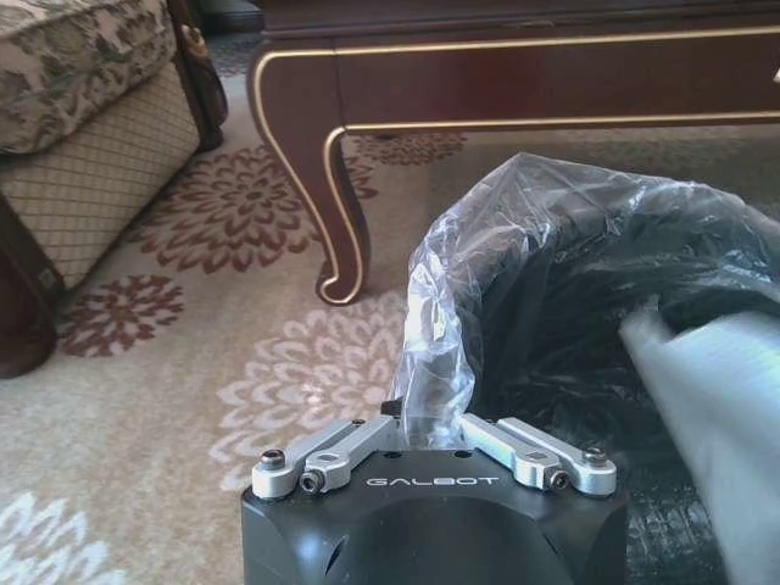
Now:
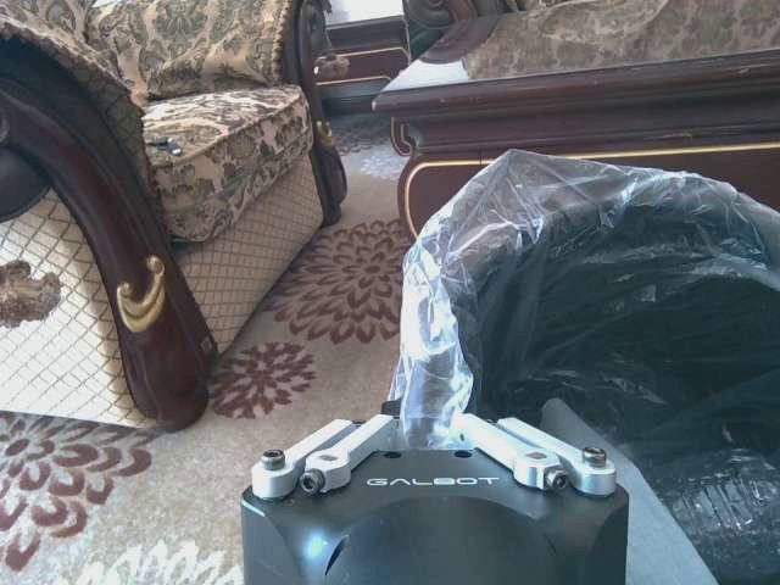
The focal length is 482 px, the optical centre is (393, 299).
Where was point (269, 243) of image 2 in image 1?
[128, 164]
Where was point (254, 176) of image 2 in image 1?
[90, 77]
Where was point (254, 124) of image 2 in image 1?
[83, 12]
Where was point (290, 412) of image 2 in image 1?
[153, 347]
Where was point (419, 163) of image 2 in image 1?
[267, 52]
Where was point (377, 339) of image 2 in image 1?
[254, 267]
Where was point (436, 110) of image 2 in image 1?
out of view
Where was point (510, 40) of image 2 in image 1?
out of view
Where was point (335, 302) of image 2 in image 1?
[211, 231]
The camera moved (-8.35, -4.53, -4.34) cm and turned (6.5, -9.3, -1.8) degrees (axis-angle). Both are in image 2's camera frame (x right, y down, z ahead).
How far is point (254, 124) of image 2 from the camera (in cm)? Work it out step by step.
In image 1: (83, 12)
Lens distortion: small
With the camera's turn undone = (83, 12) rotated by (-6.5, 9.3, 1.8) degrees = (204, 94)
Parallax in x = 204 - 254 = -50 px
Pixels from centre = 204 - 393 = -189 px
Depth = (focal length * move right - pixels from centre * move ahead) / parallax = (482 * (-8.35) - (-189) * (-4.34)) / (-50) = (-4024.7 - 820.26) / (-50) = -4844.96 / (-50) = 96.9 cm
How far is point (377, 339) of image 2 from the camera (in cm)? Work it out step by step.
In image 1: (254, 267)
Lens distortion: small
With the camera's turn undone = (254, 267) rotated by (-6.5, 9.3, 1.8) degrees = (336, 319)
Parallax in x = 336 - 377 = -41 px
Pixels from centre = 336 - 393 = -57 px
Depth = (focal length * move right - pixels from centre * move ahead) / parallax = (482 * (-8.35) - (-57) * (-4.34)) / (-41) = (-4024.7 - 247.38) / (-41) = -4272.08 / (-41) = 104.2 cm
